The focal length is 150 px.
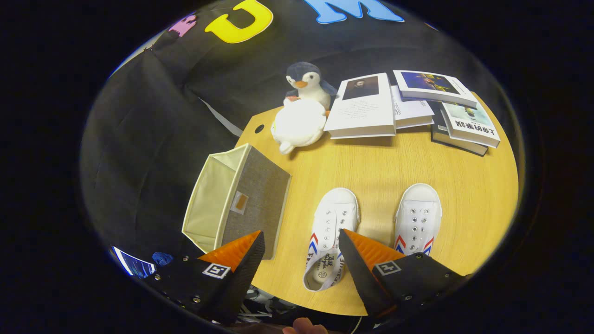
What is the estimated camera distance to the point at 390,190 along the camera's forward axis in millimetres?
277

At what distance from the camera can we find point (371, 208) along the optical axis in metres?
0.28

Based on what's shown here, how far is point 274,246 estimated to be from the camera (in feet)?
1.09

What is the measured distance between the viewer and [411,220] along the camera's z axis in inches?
7.25

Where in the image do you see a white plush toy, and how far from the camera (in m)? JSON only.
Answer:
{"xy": [300, 123], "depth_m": 0.377}

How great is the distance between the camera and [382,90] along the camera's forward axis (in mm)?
300

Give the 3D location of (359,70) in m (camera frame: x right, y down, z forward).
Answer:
(0.232, -0.471, 0.443)

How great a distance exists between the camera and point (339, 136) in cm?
36.1

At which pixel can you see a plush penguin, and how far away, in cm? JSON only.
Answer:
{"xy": [306, 83], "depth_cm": 35.7}

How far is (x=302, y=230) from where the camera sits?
0.33 m

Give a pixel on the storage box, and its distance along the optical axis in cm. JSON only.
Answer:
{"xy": [253, 199], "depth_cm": 29.3}

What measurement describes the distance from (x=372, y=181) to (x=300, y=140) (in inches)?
8.59

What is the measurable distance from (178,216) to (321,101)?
1.14 m

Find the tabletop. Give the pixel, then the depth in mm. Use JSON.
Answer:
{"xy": [385, 171], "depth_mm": 301}

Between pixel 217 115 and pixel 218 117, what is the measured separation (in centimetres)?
1.9

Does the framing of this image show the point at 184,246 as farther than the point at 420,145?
Yes

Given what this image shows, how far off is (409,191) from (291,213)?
0.901 ft

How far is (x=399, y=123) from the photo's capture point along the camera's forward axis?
28.8 centimetres

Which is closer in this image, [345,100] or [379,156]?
[379,156]

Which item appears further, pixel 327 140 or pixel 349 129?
pixel 327 140

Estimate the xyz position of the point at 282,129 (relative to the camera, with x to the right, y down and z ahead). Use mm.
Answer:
(-53, -139, 403)
